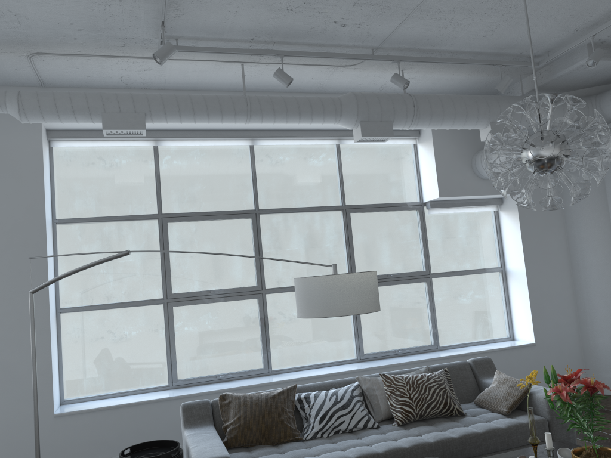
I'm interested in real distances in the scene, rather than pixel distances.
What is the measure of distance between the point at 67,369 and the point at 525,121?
48.6ft

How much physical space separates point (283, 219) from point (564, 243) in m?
17.2

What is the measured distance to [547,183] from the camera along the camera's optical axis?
91.3 inches

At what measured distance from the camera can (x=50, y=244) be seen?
14.5 ft

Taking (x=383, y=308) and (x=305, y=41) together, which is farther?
(x=383, y=308)

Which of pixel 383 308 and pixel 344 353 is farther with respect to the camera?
pixel 383 308

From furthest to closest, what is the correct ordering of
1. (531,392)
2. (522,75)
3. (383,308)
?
(383,308) > (522,75) > (531,392)

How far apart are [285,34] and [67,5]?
1.44 metres

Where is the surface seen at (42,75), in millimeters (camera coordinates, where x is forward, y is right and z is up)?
(4144, -2058, 1203)

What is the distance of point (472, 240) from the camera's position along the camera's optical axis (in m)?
27.4

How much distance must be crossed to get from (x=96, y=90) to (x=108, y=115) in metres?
0.83

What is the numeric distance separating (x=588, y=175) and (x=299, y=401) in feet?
7.77

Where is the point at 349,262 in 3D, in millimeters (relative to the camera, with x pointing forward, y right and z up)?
(5337, 448, -340)

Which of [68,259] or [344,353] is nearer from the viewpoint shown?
[68,259]

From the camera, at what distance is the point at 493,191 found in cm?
556

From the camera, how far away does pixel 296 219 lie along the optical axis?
22899mm

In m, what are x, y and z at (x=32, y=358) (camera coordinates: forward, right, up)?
(3.20, -1.65, -0.78)

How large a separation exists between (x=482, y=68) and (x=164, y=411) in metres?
4.09

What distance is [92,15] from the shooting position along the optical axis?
10.9 feet

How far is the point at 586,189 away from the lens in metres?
2.34

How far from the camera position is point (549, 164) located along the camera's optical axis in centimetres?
243

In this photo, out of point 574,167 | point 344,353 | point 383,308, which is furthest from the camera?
point 383,308

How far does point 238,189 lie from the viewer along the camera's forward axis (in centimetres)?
2229
